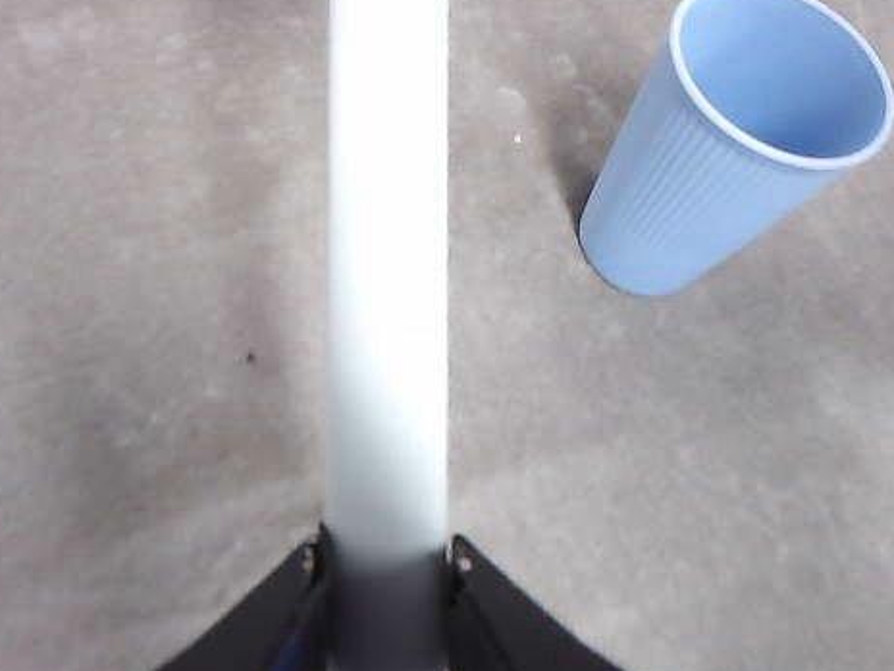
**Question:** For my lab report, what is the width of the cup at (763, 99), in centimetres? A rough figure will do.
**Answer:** 7 centimetres.

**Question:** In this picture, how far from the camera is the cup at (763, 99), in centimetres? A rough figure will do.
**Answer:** 34 centimetres.

